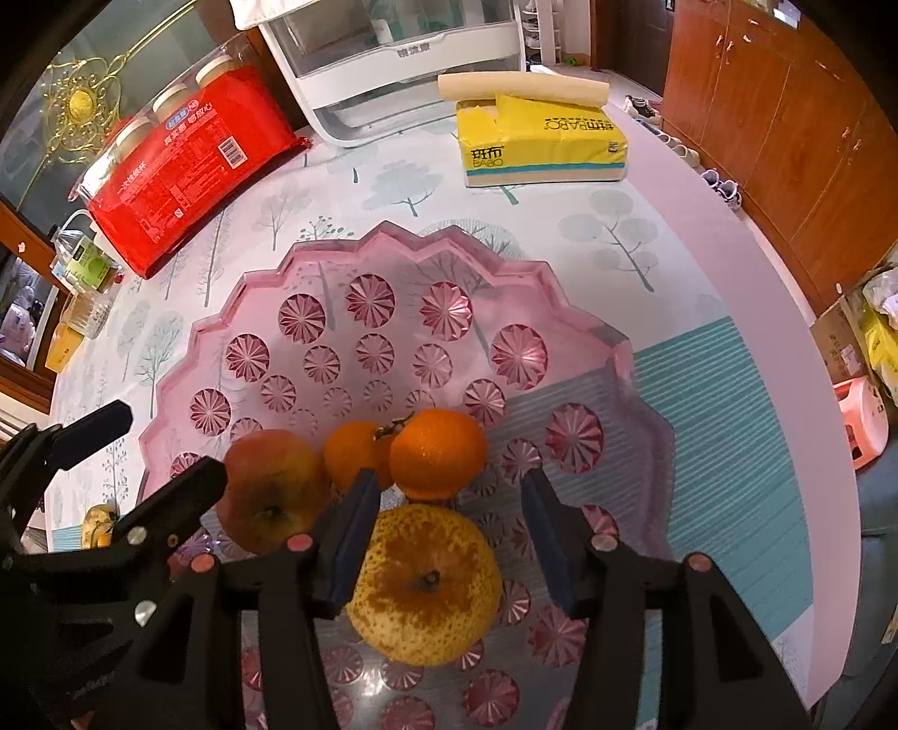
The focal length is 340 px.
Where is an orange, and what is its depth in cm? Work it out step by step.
Location: (438, 452)
Edge pixels: (400, 487), (473, 419)
Apparent size = sqrt((473 - 400)^2 + (487 - 419)^2) = 100 px
True size ≈ 4.3 cm
Depth = focal length * true size / apparent size = 340 * 4.3 / 100 = 14.6 cm
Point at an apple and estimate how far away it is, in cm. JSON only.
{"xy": [279, 487], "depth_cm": 13.6}
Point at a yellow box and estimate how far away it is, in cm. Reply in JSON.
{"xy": [509, 140], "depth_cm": 20.3}
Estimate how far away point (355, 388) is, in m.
0.192
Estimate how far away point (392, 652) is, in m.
0.096
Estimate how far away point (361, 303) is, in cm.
17.6
